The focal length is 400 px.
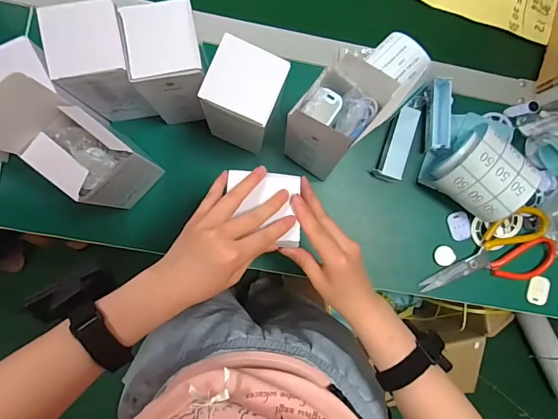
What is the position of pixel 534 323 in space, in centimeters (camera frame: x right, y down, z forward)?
(82.9, 37.1, 127.1)

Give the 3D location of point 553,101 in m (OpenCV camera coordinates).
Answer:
(0.387, -0.153, 0.559)

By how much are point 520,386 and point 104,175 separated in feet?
5.82

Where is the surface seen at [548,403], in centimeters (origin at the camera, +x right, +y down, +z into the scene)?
(101.9, 73.4, 147.3)

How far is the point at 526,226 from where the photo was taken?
1.872ft

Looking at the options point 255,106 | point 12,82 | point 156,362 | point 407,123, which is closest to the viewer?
point 12,82

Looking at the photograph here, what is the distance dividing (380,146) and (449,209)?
5.34 inches

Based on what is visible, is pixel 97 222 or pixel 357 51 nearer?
pixel 357 51

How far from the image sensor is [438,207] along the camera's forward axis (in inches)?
22.47

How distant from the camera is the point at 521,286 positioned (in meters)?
0.56

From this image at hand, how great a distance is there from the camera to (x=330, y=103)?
1.343 feet

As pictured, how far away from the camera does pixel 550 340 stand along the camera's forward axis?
122.9 centimetres

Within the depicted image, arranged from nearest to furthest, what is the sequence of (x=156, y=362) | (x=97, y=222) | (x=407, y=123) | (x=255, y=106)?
(x=255, y=106)
(x=156, y=362)
(x=407, y=123)
(x=97, y=222)

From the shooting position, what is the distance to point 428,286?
0.56 meters

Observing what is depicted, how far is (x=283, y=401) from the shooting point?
0.32m

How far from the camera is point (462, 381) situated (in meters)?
0.92

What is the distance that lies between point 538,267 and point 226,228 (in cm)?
48.5

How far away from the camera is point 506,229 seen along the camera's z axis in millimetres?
569

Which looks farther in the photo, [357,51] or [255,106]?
[357,51]

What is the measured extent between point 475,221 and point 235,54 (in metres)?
0.41

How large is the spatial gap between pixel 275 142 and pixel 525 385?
1.57m

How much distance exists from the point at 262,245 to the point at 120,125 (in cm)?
31.6

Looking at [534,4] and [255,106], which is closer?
[255,106]
